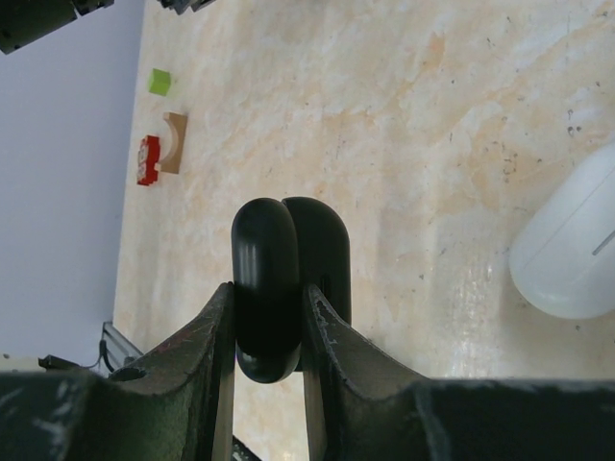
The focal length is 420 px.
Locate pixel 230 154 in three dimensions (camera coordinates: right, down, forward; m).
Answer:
(-0.079, -0.077, 0.417)

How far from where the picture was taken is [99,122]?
786 millimetres

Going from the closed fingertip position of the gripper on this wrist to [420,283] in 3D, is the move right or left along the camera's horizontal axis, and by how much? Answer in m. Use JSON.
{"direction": "right", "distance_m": 0.071}

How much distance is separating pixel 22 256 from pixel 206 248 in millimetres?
485

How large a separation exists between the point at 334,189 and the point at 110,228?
2.166ft

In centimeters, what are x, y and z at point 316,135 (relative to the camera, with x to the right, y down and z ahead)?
(0.6, -6.9, 30.4)

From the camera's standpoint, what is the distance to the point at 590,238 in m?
0.139

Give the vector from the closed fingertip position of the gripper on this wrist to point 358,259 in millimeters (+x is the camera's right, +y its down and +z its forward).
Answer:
(44, -3, 110)

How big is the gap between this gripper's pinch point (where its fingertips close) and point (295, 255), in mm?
19

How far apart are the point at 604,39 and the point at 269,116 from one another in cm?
24.7

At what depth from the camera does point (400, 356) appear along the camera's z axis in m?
0.225

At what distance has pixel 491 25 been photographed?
0.663 ft

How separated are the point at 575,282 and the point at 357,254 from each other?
0.130 meters

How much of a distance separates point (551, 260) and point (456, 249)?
59 millimetres

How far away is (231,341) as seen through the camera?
111 millimetres

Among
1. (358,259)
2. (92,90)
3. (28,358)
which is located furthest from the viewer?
(92,90)

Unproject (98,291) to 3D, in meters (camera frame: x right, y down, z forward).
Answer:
(-0.410, 0.120, 0.789)

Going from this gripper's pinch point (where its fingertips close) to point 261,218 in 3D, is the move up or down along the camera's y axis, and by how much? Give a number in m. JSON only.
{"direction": "up", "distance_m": 0.025}

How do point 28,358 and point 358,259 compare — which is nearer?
point 358,259

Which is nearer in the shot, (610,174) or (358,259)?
(610,174)

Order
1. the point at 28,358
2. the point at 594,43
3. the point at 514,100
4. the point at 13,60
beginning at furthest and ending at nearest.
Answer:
the point at 13,60, the point at 28,358, the point at 514,100, the point at 594,43

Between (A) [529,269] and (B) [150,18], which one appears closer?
(A) [529,269]

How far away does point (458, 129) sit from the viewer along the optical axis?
21.1cm

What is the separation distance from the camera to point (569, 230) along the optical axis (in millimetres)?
145

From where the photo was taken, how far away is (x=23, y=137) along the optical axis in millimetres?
709

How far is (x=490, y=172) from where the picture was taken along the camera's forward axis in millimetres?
195

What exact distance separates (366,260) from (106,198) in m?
0.697
